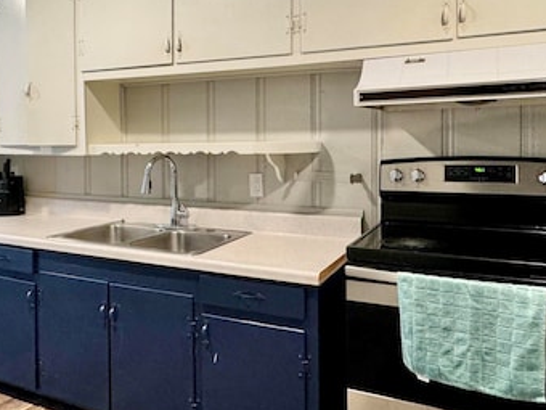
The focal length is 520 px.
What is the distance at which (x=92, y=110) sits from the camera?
265cm

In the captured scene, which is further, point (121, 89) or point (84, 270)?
point (121, 89)

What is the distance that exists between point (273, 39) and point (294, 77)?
0.33 metres

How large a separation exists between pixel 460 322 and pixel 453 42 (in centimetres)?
97

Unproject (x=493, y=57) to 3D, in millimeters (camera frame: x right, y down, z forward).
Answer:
(756, -518, 1837)

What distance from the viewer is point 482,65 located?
1827 millimetres

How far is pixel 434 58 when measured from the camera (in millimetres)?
1919

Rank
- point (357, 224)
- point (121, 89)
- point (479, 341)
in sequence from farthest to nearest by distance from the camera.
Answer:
point (121, 89) > point (357, 224) > point (479, 341)

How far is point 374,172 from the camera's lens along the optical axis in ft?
7.81

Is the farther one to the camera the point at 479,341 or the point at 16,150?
the point at 16,150

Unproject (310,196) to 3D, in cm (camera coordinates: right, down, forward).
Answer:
(17, -5, 251)

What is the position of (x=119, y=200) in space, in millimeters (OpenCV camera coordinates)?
(-894, -33, 2954)

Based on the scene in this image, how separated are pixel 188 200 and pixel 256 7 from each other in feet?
3.57

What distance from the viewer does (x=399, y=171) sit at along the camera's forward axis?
2.21 metres

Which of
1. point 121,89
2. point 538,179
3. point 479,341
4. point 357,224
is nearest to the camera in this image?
point 479,341

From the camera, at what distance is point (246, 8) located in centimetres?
220

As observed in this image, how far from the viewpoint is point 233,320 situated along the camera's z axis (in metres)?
2.02

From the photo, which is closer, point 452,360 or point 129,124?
point 452,360

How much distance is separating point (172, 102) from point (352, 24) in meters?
1.13

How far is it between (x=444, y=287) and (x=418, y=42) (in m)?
0.90

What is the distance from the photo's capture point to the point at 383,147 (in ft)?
7.70

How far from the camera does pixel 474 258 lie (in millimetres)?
1707

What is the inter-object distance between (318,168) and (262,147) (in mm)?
343
